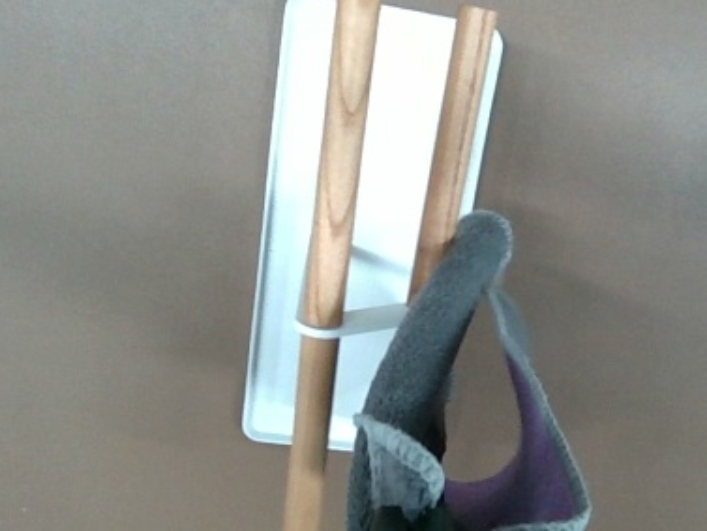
[request] Answer this for the image: the spot at pixel (14, 473) closer to the camera than the spot at pixel (655, 149)? Write 1 for yes and 0 for no.
[reply] 0
[request] how far is the spot at pixel (520, 85) from the spot at pixel (389, 164) in real life
In mm, please. Tell me briefly.
[reply] About 79 mm.
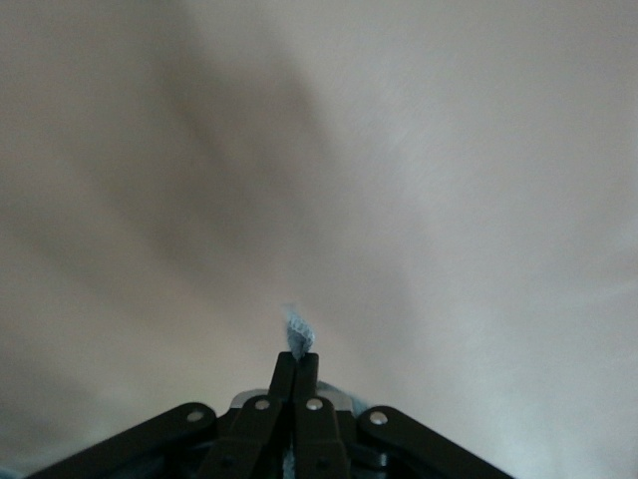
[request] Answer this for the image: the spot at pixel (256, 227) closer to the camera than the spot at pixel (183, 89)? Write 1 for yes and 0 for no.
[reply] 0
[request] how far is the spot at pixel (183, 89) from the spot at pixel (120, 462) in real life
In mm, please. Tell me briefly.
[reply] About 286 mm.
